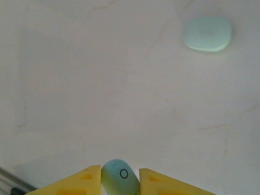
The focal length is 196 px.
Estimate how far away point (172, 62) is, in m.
0.292
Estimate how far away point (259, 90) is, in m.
0.235
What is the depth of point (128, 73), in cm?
33.3
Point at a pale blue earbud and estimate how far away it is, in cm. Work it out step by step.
Pixel: (121, 184)
Edge pixels: (105, 191), (134, 173)
Size in the image = sqrt((134 - 105)^2 + (191 - 173)^2) = 34 px
True size ≈ 1.5 cm
Depth = focal length * true size / size in the image = 196 * 1.5 / 34 = 8.6 cm
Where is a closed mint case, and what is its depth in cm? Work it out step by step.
Pixel: (207, 33)
Edge pixels: (183, 33), (231, 33)
Size in the image = 231 - 183 = 48 px
True size ≈ 5.9 cm
Depth = focal length * true size / size in the image = 196 * 5.9 / 48 = 24.1 cm
